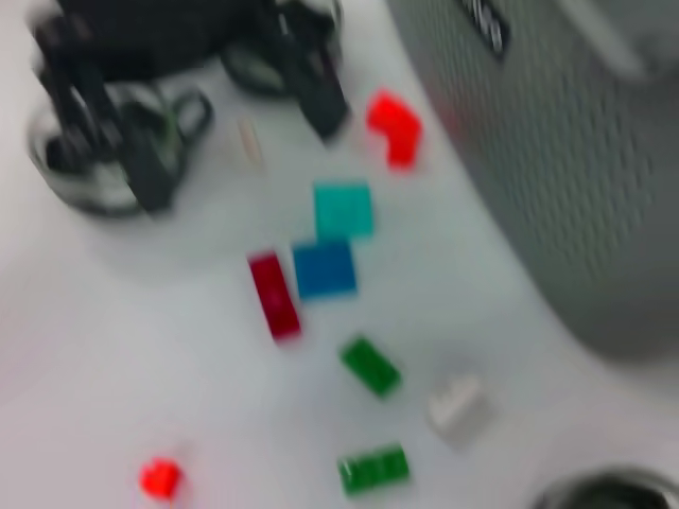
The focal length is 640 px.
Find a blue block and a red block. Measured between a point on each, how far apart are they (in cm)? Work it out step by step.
Blue block: pixel (324, 265), depth ≈ 35.0 cm
Red block: pixel (267, 275), depth ≈ 34.3 cm
Gap across the image ≈ 3.0 cm
Depth gap = 35.0 - 34.3 = 0.7 cm
Distance = √(gap across the image² + depth gap²) = √(3.0² + 0.7²) = 3.1 cm
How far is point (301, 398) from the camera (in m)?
0.325
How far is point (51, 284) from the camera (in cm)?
34.8
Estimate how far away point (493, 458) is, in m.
0.316
